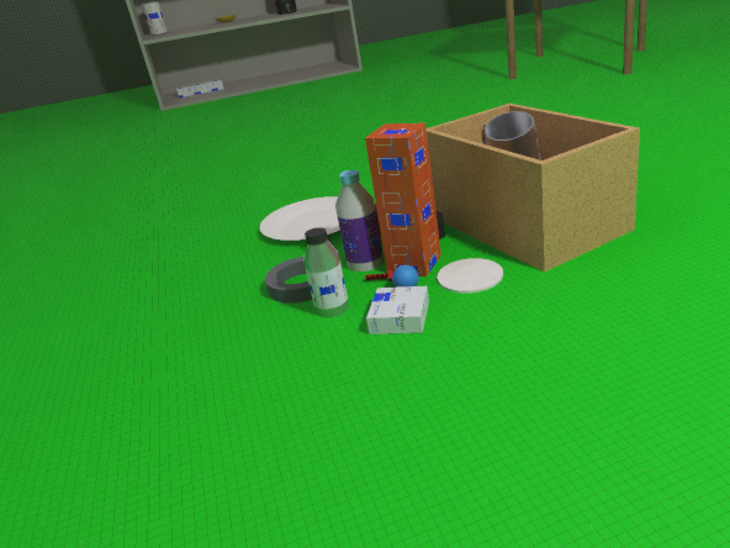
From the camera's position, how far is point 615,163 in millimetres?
897

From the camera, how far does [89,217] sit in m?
1.47

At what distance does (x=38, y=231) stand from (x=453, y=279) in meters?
1.01

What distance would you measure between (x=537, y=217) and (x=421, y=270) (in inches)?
7.70

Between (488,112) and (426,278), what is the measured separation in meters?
0.37

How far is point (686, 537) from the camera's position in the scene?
19.19 inches

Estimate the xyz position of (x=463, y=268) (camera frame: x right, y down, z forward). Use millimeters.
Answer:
(155, -9, 947)

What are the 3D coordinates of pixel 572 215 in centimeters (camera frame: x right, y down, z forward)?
(31.2, -8.8, 89.0)

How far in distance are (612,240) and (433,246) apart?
289 mm

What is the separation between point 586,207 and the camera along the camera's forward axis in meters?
0.90

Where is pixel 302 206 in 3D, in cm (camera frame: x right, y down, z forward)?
(-12.7, -14.0, 127.9)

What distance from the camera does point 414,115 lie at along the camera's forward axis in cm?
184.8

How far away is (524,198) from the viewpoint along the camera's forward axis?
88.3 cm

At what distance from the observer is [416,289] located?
0.87m

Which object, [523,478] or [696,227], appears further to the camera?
[696,227]

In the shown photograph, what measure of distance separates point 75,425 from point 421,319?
1.464ft

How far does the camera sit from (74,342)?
0.96 m

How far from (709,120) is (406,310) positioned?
103.8 centimetres

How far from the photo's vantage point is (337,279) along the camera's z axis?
0.87 m
